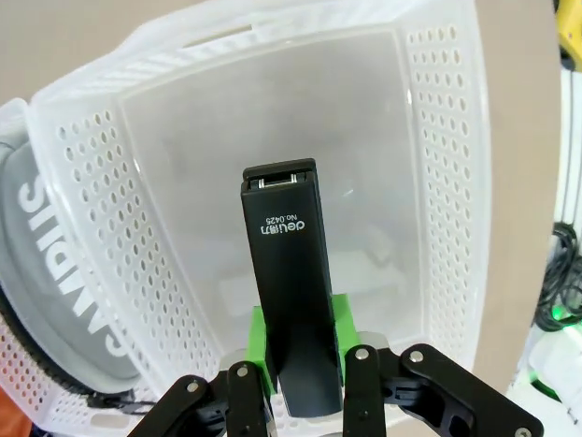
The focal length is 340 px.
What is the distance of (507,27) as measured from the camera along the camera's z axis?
199mm

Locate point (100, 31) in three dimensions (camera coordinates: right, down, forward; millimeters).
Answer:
(-128, -127, 178)

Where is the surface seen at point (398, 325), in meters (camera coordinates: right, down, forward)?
(0.096, 0.095, 0.282)

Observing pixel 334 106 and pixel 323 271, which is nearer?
pixel 323 271

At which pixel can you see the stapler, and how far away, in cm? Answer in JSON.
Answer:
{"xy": [286, 276], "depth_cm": 13.4}

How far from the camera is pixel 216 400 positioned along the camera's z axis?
9.7 cm

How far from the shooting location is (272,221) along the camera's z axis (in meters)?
0.131

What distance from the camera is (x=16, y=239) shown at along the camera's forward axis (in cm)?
15.6

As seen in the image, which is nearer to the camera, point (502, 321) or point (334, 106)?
point (334, 106)

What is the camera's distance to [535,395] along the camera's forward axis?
1.430ft

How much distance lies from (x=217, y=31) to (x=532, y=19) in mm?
254

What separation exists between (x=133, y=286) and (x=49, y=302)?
59 millimetres

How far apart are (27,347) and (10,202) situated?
9.6 cm

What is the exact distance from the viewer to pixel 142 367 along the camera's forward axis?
0.198m

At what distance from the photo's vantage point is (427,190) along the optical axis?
0.729 ft

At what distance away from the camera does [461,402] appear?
8.0 cm

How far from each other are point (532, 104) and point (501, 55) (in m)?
0.051
